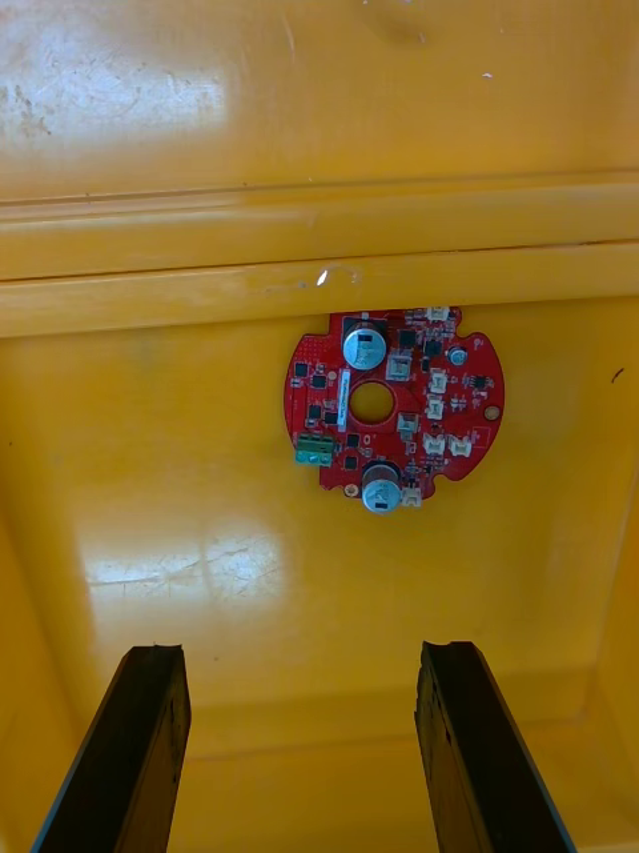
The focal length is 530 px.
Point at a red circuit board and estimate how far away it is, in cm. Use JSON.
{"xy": [473, 401], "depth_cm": 22.1}
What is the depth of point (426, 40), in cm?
18.0
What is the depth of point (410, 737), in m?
0.305
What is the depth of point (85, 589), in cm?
25.5
